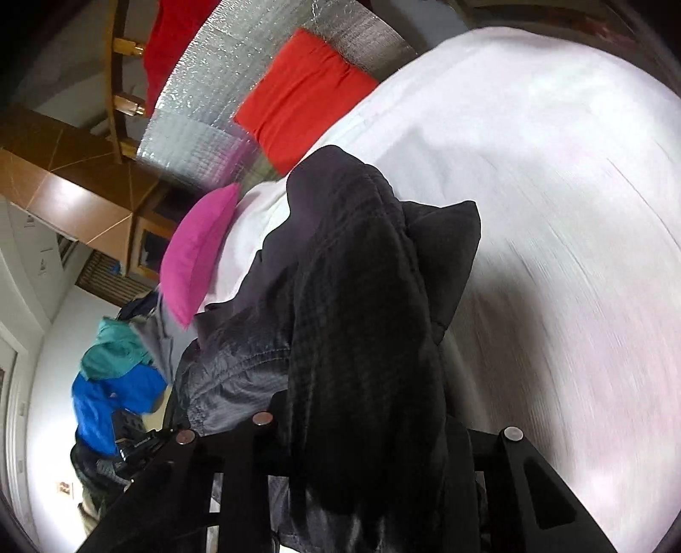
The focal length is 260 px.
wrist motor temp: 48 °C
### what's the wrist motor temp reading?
48 °C

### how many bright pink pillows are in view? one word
One

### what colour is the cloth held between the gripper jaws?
The cloth in the gripper is black.

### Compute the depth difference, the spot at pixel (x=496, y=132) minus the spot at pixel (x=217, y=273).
-497mm.

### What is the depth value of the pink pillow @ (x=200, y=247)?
569mm.

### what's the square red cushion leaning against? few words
the shiny silver sheet

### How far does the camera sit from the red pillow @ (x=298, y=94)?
559mm.

